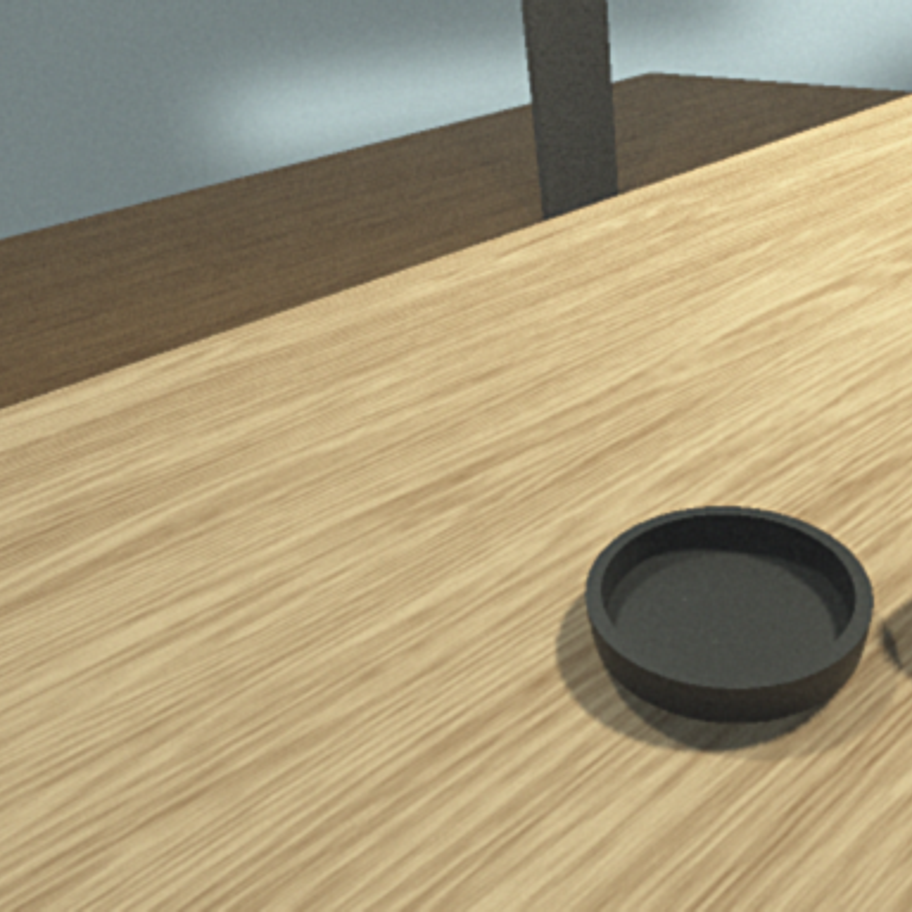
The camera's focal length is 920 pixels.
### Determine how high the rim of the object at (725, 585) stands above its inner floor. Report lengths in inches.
0.4 in

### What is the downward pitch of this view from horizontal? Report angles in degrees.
30°

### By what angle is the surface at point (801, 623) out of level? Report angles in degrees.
0°

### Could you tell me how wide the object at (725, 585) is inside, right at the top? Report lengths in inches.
2.9 in

